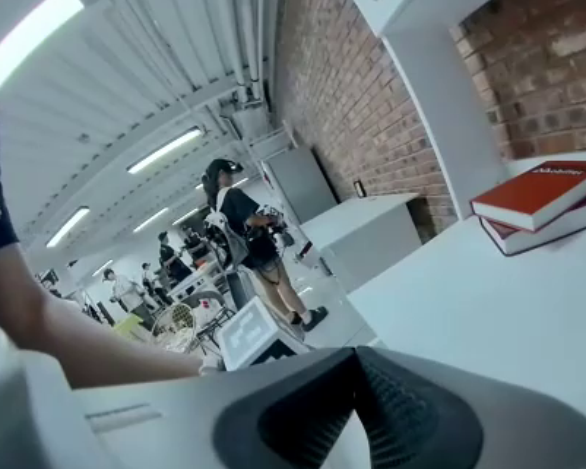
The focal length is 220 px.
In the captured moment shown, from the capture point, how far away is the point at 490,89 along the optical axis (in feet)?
1.23

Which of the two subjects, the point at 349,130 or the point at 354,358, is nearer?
the point at 354,358

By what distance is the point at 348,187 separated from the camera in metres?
1.83

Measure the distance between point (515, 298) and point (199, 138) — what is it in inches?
157.99

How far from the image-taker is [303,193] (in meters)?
2.17

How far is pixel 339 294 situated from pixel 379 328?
1.52 metres

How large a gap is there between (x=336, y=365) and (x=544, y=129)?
679 millimetres

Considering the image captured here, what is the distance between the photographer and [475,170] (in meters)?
0.41

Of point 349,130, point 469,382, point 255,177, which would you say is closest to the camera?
point 469,382

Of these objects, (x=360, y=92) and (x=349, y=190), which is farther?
(x=349, y=190)

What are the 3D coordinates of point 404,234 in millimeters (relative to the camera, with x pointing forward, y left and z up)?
(944, -514, 2)

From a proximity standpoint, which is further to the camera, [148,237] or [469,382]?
[148,237]

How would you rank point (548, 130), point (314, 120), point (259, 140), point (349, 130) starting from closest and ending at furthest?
point (548, 130) → point (349, 130) → point (314, 120) → point (259, 140)

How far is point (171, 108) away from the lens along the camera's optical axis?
8.055 feet

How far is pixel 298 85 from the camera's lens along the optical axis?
1.68 metres

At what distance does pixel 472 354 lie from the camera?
17.7cm

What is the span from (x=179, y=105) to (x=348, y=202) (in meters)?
2.35

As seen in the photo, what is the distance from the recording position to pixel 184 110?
2472 mm

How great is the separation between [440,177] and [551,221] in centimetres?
66.2

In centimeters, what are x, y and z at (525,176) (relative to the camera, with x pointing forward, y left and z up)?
(27.5, -44.3, 12.4)

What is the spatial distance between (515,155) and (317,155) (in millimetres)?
1891

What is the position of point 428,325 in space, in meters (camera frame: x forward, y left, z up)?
(0.260, -0.186, -0.132)

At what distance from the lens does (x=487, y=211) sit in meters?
0.29
